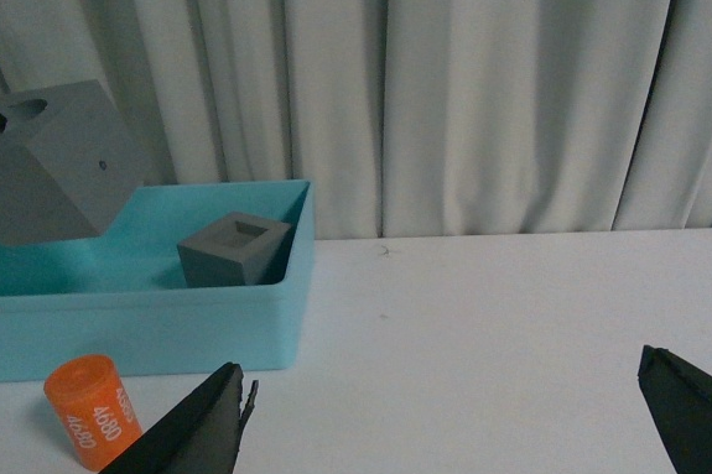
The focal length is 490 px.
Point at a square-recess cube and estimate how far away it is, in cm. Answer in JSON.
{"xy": [234, 250], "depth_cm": 50.0}
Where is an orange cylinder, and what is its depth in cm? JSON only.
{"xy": [86, 391], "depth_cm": 34.6}
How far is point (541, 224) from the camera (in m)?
0.688
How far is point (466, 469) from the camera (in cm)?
37.8
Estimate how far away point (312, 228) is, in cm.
60.3
